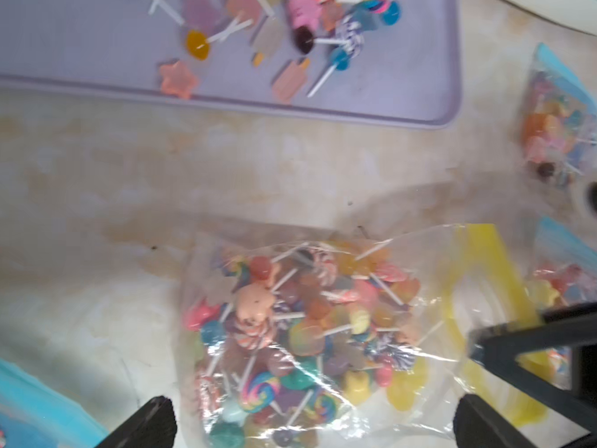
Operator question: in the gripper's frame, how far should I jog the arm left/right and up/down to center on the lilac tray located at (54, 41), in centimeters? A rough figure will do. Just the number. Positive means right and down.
(-14, -11)
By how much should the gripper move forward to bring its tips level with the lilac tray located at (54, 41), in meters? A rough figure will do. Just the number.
0.13
